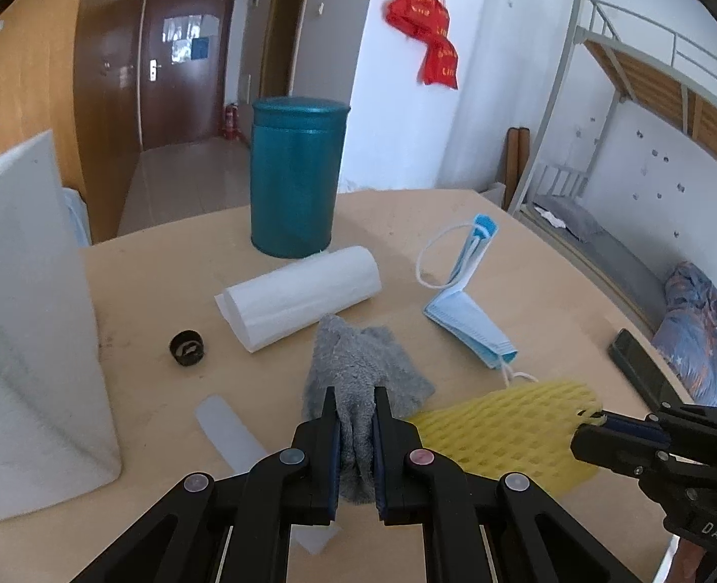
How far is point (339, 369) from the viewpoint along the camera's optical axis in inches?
4.73

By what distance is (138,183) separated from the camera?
207.0cm

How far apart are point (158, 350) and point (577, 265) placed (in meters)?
1.542

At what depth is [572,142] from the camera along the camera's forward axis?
1702mm

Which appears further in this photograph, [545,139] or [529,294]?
[545,139]

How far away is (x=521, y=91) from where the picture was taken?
5.574ft

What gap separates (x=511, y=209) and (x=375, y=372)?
1.570 metres

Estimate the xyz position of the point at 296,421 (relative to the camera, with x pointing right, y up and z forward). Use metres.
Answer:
(-0.038, -0.078, 0.173)

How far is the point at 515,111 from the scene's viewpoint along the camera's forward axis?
180.6 cm

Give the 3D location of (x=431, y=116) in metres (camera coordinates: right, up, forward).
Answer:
(0.418, 1.011, 1.556)

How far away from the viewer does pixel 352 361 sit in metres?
0.125

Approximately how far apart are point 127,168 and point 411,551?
2.910 m

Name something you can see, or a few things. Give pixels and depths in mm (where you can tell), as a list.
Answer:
- black cap (186, 347): 186 mm
- white foam block (14, 328)
- round wooden table (149, 287): 233 mm
- teal canister (297, 176): 247 mm
- dark phone (641, 363)
- blue face mask (468, 312): 254 mm

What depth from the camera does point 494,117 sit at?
1.760m

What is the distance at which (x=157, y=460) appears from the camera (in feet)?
0.433

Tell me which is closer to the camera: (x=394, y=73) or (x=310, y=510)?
(x=310, y=510)

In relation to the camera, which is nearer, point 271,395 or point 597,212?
point 271,395

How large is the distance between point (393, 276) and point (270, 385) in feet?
0.525
